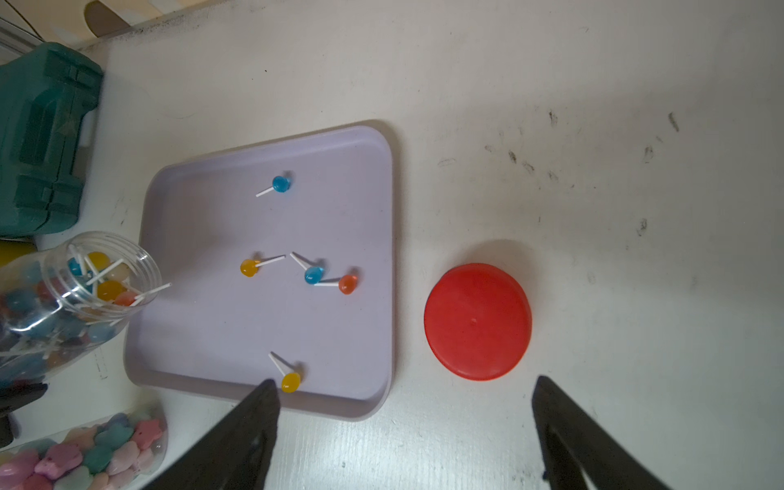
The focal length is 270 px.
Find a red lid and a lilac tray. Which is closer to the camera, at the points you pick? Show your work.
Red lid: at (477, 310), depth ≈ 17.2 cm
Lilac tray: at (205, 334), depth ≈ 27.6 cm
Comparison: 17.2 < 27.6
Closer: red lid
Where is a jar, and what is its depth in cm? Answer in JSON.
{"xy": [72, 297], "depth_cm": 20.1}
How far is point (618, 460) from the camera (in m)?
0.063
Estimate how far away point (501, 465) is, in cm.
18.1
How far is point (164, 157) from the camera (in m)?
0.344
